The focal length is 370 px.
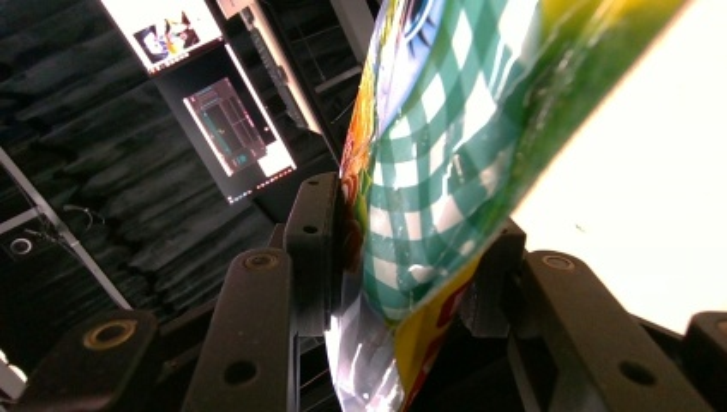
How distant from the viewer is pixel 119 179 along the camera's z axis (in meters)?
2.278

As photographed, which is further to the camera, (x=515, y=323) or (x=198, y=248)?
(x=198, y=248)

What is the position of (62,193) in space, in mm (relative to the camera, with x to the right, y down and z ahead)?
(-1827, -81, 2241)

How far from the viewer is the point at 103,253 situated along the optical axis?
7.785 feet

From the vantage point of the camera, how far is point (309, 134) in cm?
204.5

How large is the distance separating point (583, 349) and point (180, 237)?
268.7 cm

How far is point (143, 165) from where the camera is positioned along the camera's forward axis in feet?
7.476

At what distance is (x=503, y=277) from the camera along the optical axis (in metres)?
0.084

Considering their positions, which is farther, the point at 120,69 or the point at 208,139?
the point at 120,69

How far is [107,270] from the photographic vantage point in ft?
7.888

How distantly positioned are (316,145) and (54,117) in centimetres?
154.6

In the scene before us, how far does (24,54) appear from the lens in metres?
2.043

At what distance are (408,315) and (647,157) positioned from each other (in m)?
0.321

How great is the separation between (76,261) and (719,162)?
9.665 feet

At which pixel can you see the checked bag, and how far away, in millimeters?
(429,198), 61 millimeters

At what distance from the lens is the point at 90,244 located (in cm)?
234.2

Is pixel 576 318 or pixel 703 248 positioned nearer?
pixel 576 318

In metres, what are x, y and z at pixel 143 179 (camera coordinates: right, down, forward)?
(-1.369, -0.169, 2.301)
